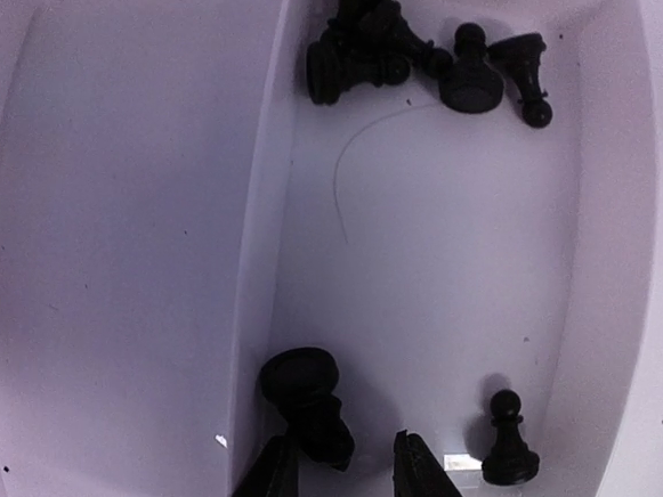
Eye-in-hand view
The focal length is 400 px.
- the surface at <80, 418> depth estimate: 97 millimetres
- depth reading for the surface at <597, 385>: 96 millimetres
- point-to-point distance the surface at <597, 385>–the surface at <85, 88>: 173 millimetres
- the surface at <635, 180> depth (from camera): 95 millimetres
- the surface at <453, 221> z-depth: 96 millimetres
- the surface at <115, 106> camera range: 96 millimetres
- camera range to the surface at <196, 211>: 96 millimetres
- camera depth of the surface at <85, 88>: 96 millimetres
